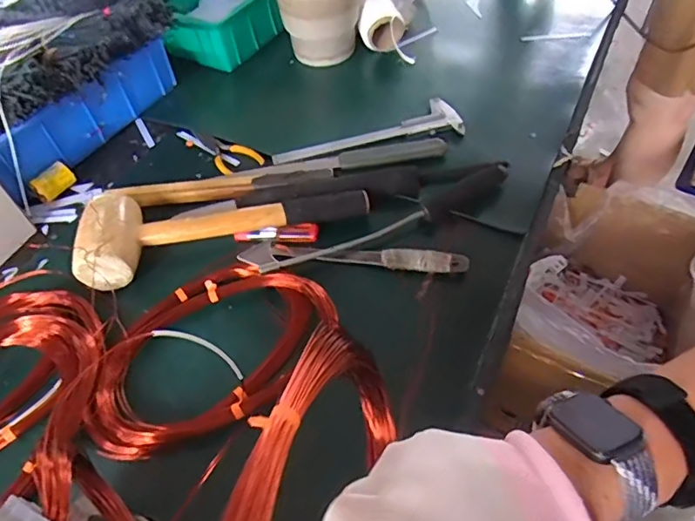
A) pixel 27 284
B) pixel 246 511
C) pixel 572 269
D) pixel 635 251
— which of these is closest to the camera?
pixel 246 511

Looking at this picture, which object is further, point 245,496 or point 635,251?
point 635,251

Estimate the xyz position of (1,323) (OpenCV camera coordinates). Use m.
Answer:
(-0.286, 0.052, 0.431)

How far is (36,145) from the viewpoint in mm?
603

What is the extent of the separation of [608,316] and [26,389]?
103.0 centimetres

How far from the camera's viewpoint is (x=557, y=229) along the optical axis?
42.81 inches

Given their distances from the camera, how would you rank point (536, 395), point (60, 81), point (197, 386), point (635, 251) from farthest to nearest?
1. point (635, 251)
2. point (536, 395)
3. point (60, 81)
4. point (197, 386)

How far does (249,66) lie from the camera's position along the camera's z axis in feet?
2.604

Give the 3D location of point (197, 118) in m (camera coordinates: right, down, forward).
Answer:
(-0.212, -0.201, 0.738)

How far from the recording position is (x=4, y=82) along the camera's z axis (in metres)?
0.562

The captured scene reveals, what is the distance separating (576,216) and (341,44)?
61.8 cm

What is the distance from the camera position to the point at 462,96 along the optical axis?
2.385 ft

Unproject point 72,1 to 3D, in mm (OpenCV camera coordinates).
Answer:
(-355, -334, 675)

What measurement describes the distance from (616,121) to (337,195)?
87.12 inches

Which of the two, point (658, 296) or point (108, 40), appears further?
point (658, 296)

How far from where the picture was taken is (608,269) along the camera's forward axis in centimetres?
115.1

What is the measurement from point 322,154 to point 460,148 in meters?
0.166

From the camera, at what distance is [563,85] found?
687mm

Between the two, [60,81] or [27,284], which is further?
[60,81]

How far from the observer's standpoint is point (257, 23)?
2.554 feet

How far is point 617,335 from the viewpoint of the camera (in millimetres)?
1027

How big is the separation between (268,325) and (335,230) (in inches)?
5.12

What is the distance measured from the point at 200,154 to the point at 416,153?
0.268 metres
